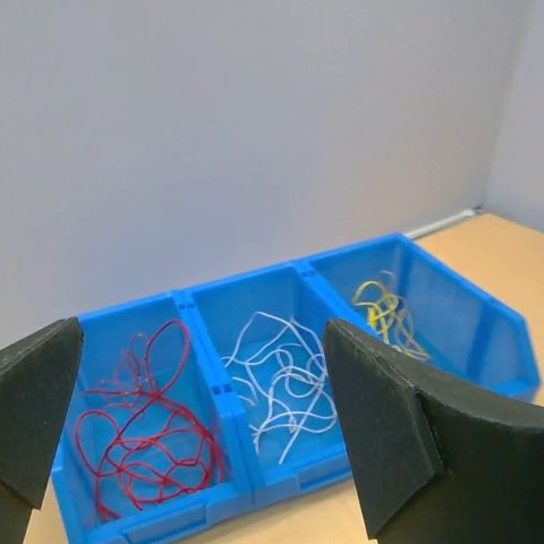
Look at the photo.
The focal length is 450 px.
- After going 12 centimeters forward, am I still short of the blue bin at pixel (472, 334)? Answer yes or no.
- Yes
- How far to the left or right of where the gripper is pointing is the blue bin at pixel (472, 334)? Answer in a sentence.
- Seen from the wrist camera, the blue bin at pixel (472, 334) is offset from the fingertips by 28.7 centimeters to the right.
